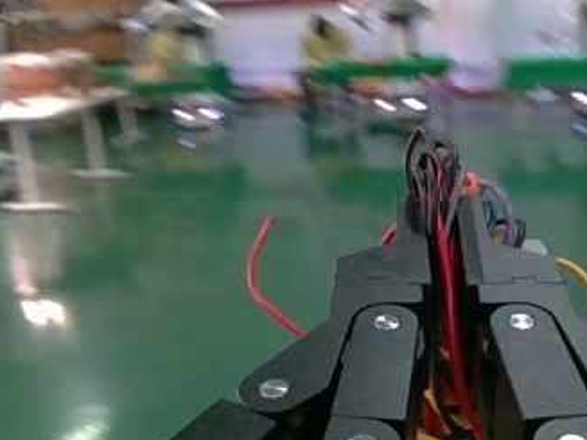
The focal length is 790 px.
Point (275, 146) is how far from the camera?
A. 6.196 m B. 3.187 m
A
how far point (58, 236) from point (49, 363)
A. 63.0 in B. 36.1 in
A
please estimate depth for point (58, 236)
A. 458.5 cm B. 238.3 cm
A
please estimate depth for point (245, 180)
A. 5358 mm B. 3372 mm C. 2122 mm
A
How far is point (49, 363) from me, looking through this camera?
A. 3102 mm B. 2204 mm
A
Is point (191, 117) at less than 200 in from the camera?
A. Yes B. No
B
